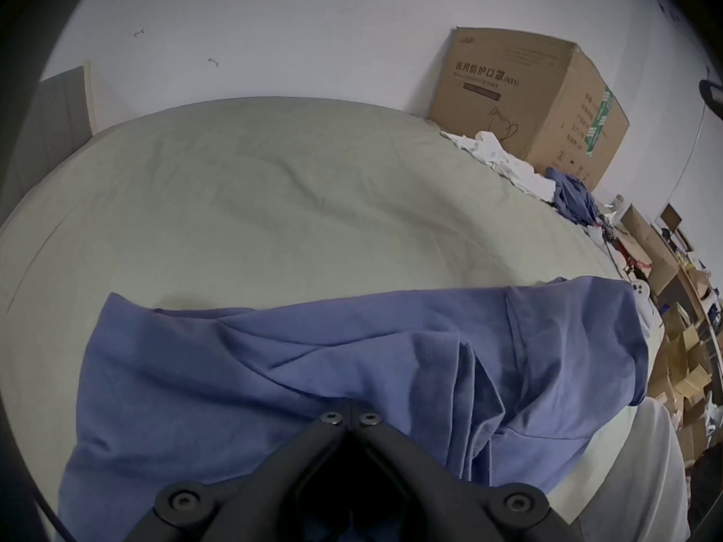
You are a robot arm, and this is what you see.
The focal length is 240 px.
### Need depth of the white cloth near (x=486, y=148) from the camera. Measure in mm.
The depth is 533 mm.

